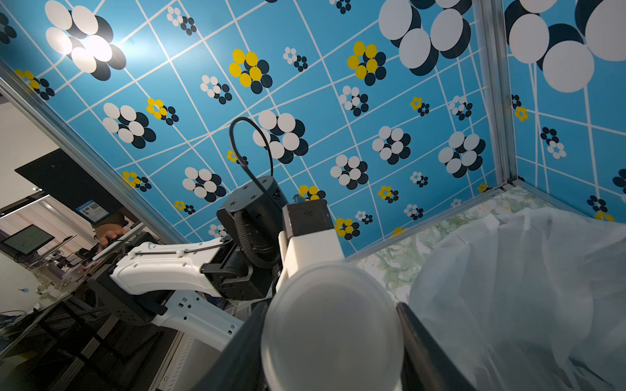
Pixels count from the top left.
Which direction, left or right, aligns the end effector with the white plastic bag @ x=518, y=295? right
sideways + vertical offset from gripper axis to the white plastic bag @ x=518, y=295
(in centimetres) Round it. right: 27 cm, down: 17 cm
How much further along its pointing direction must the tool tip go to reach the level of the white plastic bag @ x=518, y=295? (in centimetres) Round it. 15 cm
